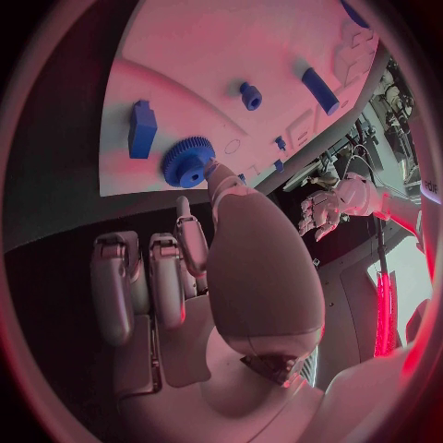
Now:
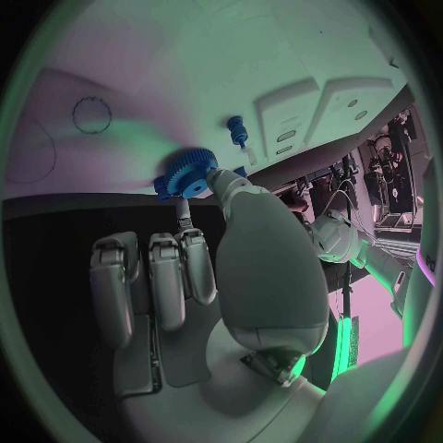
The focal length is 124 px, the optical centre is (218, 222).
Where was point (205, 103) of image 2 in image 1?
[269, 135]
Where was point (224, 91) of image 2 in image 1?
[276, 129]
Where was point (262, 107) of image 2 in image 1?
[290, 129]
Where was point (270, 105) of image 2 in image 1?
[293, 127]
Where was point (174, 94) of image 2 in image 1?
[260, 134]
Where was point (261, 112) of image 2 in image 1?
[290, 131]
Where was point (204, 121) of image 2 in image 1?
[267, 141]
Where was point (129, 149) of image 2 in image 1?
[235, 159]
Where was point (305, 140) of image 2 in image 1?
[314, 131]
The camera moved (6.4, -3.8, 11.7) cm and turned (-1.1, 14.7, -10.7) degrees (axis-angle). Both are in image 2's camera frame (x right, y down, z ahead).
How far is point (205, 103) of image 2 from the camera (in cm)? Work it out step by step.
In image 1: (269, 135)
Lens distortion: too large to triangulate
Estimated depth ≈ 6.8 cm
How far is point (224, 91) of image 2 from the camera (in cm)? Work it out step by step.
In image 1: (276, 129)
Lens distortion: too large to triangulate
Estimated depth ≈ 6.3 cm
